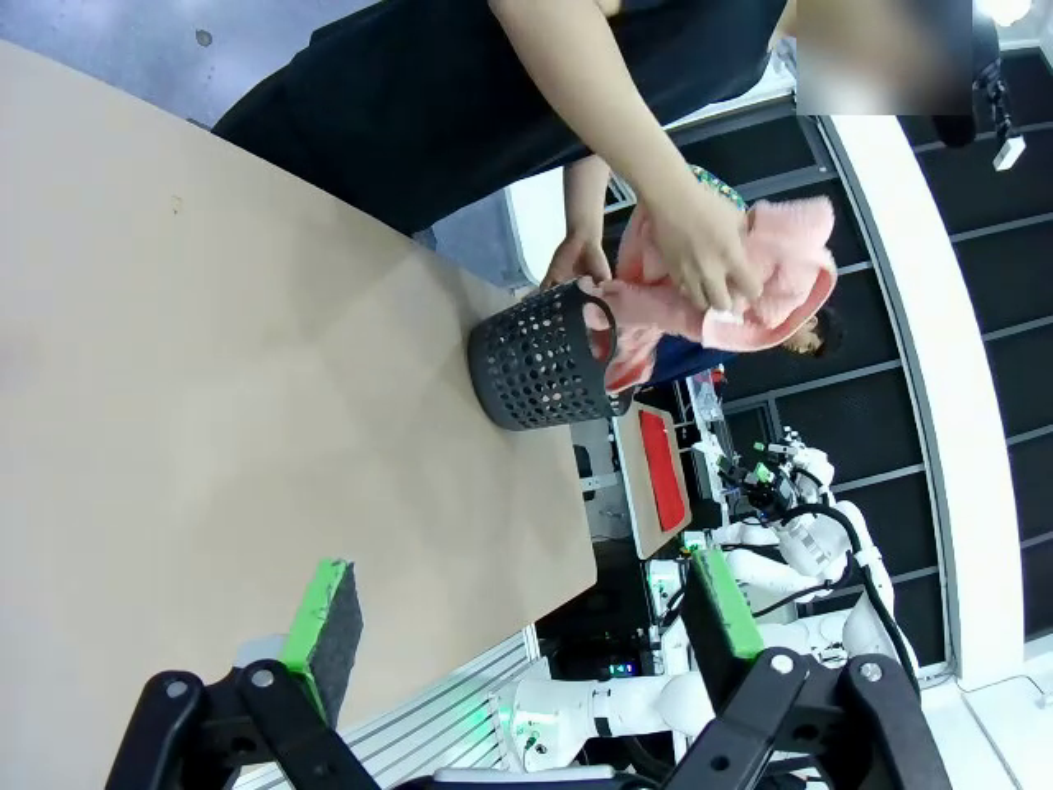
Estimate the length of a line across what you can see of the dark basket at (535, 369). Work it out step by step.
True span ≈ 19.7 cm
Edge pixels: (531, 298), (560, 423)
Apparent span = sqrt((560 - 531)^2 + (423 - 298)^2) = 128 px
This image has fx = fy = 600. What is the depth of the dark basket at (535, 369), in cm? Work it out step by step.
Depth = focal length * true span / apparent span = 600 * 19.7 / 128 = 92.3 cm
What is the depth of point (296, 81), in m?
0.651
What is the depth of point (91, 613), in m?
0.313
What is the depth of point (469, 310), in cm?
96.4
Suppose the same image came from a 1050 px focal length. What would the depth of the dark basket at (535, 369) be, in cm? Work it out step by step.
Depth = focal length * true span / apparent span = 1050 * 19.7 / 128 = 161.6 cm
